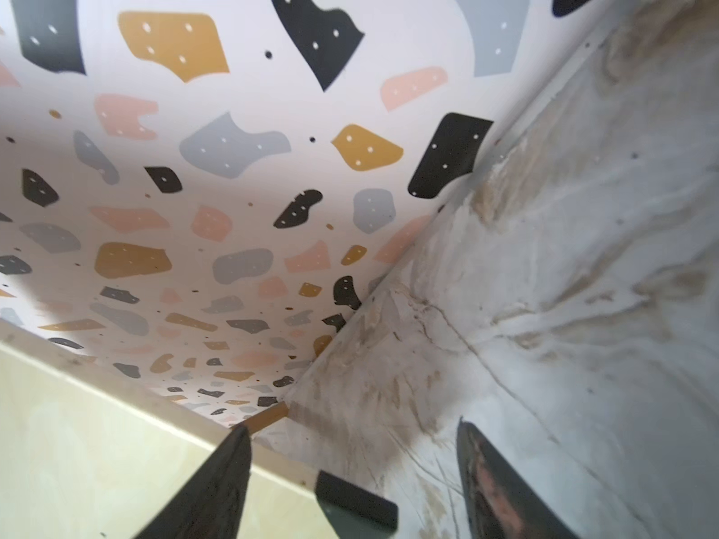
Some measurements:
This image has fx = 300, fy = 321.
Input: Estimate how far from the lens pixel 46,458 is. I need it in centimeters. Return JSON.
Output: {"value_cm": 13.1}
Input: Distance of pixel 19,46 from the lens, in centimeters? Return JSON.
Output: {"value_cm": 12.4}
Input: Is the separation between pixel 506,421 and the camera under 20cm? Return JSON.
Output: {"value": true}
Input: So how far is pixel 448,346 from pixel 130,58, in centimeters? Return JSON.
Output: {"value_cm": 19.6}
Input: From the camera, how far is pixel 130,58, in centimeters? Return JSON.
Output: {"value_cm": 13.2}
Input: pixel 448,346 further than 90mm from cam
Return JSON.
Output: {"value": true}
